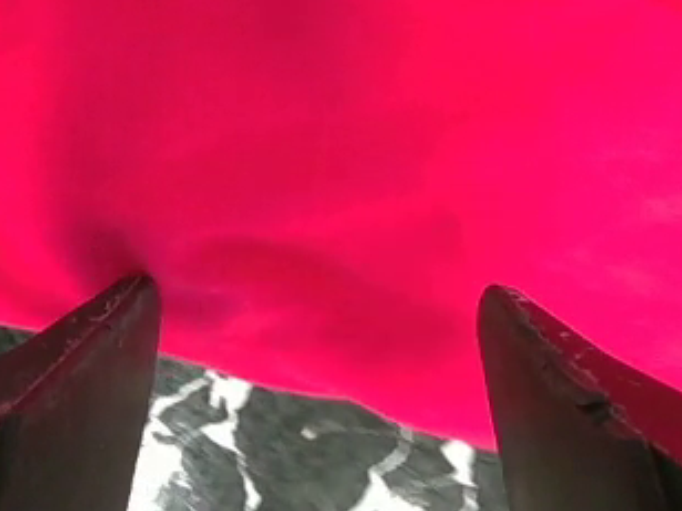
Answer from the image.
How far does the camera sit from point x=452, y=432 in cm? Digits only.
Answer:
17.9
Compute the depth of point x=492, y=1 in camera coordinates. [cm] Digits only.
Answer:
13.6
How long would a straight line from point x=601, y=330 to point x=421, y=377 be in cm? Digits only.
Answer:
3.7
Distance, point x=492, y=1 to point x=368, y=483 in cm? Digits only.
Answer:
10.4
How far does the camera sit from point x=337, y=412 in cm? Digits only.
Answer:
17.7
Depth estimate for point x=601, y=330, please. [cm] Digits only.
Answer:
17.2
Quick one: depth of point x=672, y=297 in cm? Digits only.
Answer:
16.9
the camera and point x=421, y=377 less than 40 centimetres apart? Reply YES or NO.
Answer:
YES
